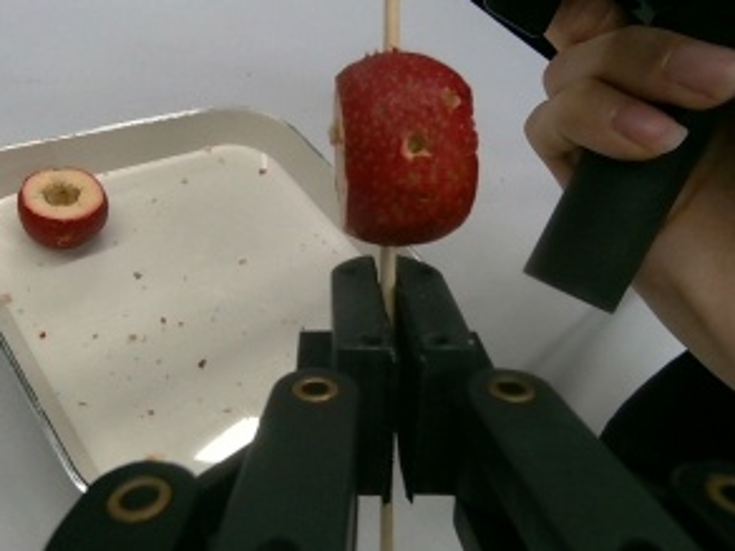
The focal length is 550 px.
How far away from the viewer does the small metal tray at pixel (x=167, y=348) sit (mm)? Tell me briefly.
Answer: Roughly 180 millimetres.
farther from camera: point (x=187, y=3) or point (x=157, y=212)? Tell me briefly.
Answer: Point (x=187, y=3) is further away.
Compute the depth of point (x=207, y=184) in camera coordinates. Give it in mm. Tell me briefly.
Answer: 235 millimetres, roughly.
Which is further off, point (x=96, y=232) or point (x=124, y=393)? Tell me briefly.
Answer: Farther: point (x=96, y=232)
